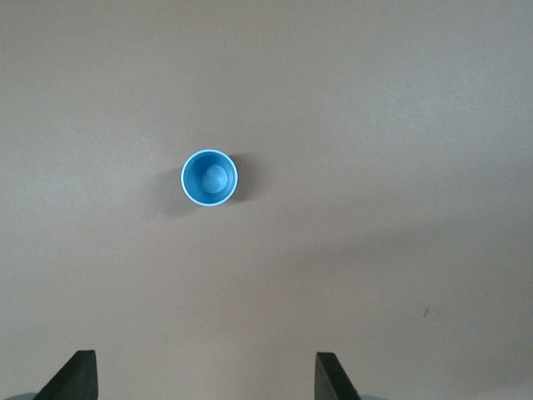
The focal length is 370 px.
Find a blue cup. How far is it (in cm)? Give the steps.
Pixel: (210, 176)
Edge pixels: (181, 177), (237, 177)
Size in pixels = 237 − 181 = 56 px
Physical size ≈ 8.5 cm
Distance = focal length × physical size / size in pixels = 370 × 8.5 / 56 = 56.2 cm
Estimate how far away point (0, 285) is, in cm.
64.1
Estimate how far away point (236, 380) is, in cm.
66.5
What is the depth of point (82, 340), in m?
0.65
